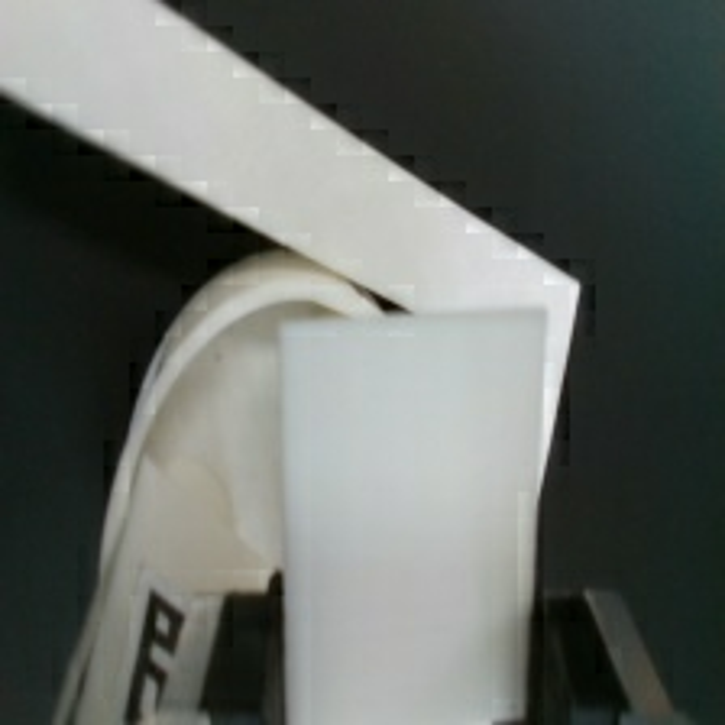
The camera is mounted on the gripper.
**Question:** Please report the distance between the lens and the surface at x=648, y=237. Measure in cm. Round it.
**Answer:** The surface at x=648, y=237 sits about 22 cm away.

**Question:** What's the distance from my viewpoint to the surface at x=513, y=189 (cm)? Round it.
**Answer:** The surface at x=513, y=189 sits about 19 cm away.

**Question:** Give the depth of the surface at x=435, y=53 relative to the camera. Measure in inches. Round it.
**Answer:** It's 7 in away.

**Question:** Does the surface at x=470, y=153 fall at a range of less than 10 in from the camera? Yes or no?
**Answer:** yes

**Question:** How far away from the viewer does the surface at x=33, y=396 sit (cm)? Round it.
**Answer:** Close to 15 cm.

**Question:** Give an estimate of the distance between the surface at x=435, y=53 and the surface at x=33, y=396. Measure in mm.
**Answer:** They're about 136 mm apart.

